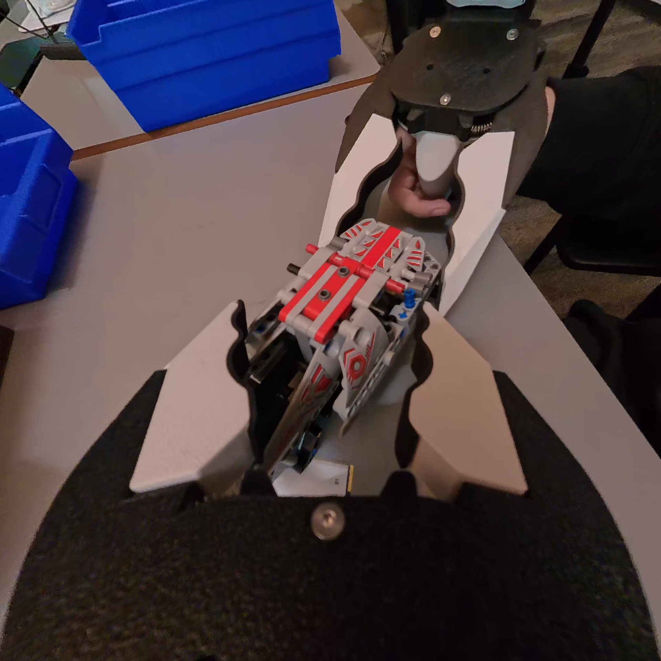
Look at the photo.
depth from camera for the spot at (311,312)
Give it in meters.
0.124 m
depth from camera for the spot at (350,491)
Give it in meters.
0.171 m
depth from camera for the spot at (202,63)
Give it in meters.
0.333 m
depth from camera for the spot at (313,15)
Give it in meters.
0.324 m
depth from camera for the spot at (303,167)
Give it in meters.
0.312 m
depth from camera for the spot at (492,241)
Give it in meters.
0.241 m
